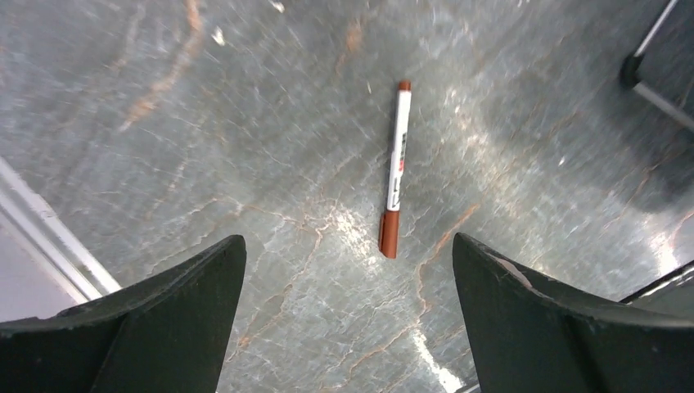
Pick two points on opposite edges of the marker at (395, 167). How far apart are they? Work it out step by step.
True size ≈ 14.2 cm
Endpoints: (386, 256), (404, 80)
Size in pixels = sqrt((404 - 386)^2 + (256 - 80)^2) = 177 px
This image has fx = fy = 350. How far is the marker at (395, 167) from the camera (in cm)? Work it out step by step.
Distance from the camera = focal length * true size / size in pixels = 350 * 14.2 / 177 = 28.1 cm
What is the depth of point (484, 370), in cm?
11.2
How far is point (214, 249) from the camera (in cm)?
12.4
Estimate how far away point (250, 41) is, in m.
0.253
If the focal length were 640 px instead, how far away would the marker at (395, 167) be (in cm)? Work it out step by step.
Distance from the camera = focal length * true size / size in pixels = 640 * 14.2 / 177 = 51.3 cm
